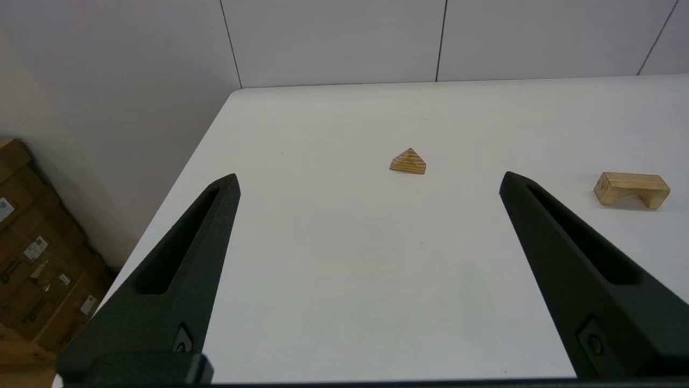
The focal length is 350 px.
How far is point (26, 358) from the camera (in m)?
1.00
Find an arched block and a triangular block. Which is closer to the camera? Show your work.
Arched block: pixel (632, 188), depth ≈ 39.2 cm
Triangular block: pixel (408, 161), depth ≈ 47.9 cm
Compare the depths: 39.2 < 47.9
Answer: arched block
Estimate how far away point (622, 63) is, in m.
0.67
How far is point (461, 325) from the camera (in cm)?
30.6
